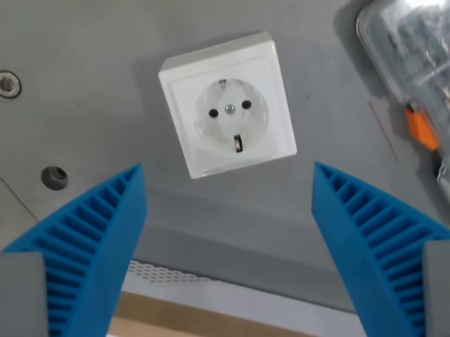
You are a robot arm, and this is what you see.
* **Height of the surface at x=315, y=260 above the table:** 0 millimeters
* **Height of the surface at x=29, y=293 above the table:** 194 millimeters
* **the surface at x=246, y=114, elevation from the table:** 31 millimeters
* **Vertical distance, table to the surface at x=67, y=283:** 183 millimeters
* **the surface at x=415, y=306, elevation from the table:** 190 millimeters
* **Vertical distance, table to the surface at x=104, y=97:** 0 millimeters
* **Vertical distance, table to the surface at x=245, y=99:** 31 millimeters
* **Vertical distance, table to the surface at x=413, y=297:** 186 millimeters
